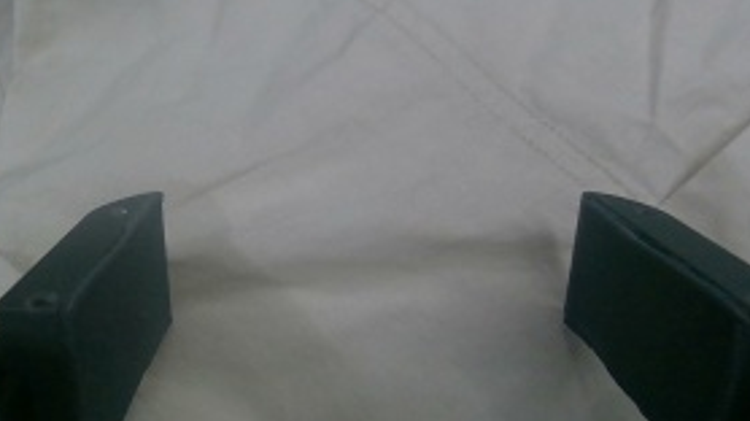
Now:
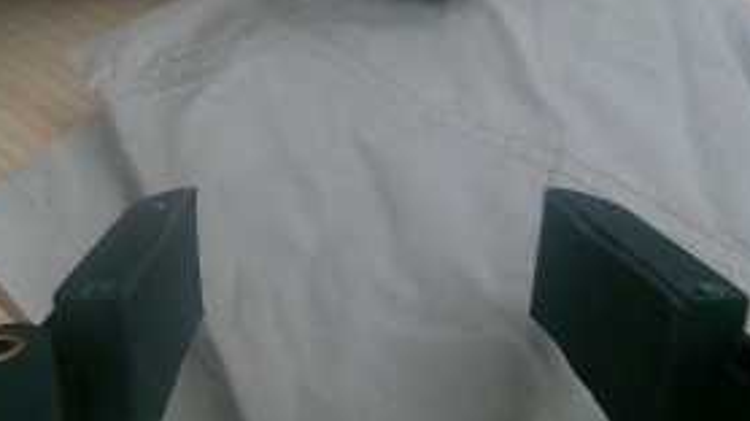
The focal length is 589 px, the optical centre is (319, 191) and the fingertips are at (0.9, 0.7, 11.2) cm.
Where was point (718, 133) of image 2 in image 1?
[584, 3]
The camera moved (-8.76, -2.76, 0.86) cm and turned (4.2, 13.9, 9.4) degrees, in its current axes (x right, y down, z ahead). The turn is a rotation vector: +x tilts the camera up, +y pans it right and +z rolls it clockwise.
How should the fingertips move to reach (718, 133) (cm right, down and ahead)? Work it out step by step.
Same point in image 1: (584, 3)
Lens distortion: small
With the camera's turn undone = (584, 3) rotated by (-4.2, -13.9, -9.4) degrees = (396, 35)
Shift in x = 396 - 718 = -322 px
Pixels from centre = 396 - 319 = 77 px
Depth = (focal length * move right - pixels from centre * move ahead) / shift = (589 * (-8.76) - 77 * 0.86) / (-322) = (-5159.64 - 66.22) / (-322) = -5225.86 / (-322) = 16.2 cm
Right of the camera = (x - centre x) * depth / focal length = (718 - 319) * 16.2 / 589 = 11.0 cm
Down from the camera = (y - centre y) * depth / focal length = (133 - 191) * 16.2 / 589 = -1.6 cm
From the fingertips = (right, down, depth) - fingertips = (11.0, -1.6, 16.2) - (0.9, 0.7, 11.2) = (10.1, -2.3, 5.0) cm
Is that point where the fingertips would close? no
